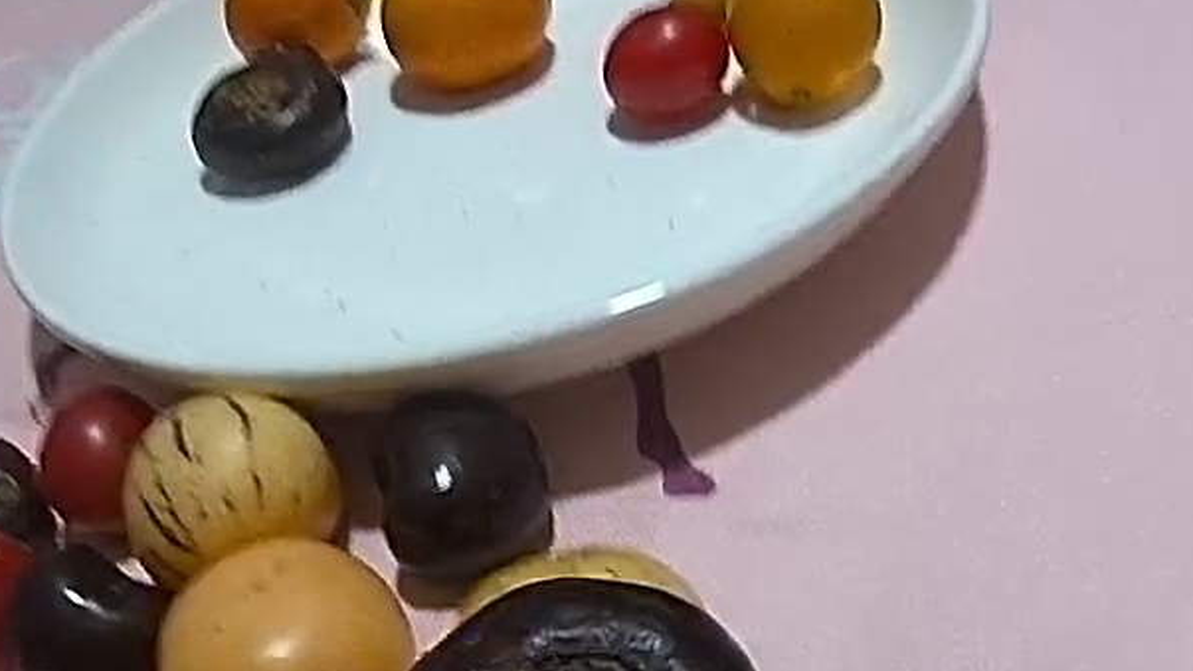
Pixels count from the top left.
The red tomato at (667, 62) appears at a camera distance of 284mm.
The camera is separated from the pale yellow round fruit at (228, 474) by 202mm.
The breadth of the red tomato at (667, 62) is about 30mm.
